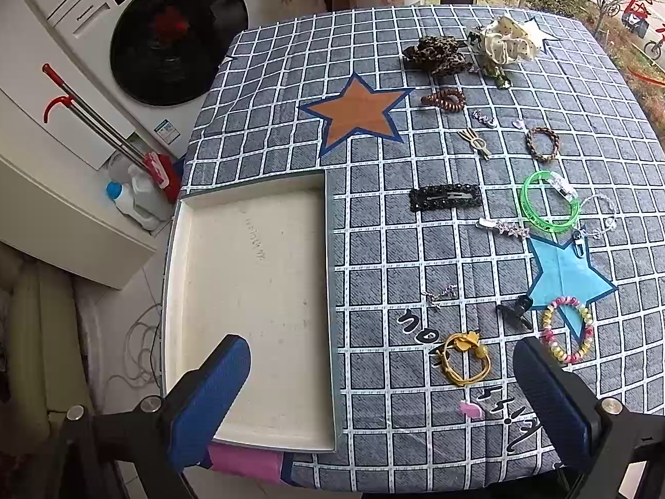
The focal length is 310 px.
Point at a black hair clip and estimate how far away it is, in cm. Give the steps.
Pixel: (437, 197)
Endpoints: (410, 199), (480, 193)
Apparent size = sqrt((480 - 410)^2 + (199 - 193)^2) = 70 px
Actual size: about 8.2 cm
Distance from the camera = focal length * actual size / apparent size = 310 * 8.2 / 70 = 36.3 cm
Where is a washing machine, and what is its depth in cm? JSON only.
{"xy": [157, 36], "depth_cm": 62.1}
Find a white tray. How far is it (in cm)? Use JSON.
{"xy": [248, 270], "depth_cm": 34.1}
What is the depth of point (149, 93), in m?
0.765
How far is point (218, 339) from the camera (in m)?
0.319
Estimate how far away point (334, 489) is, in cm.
25.9
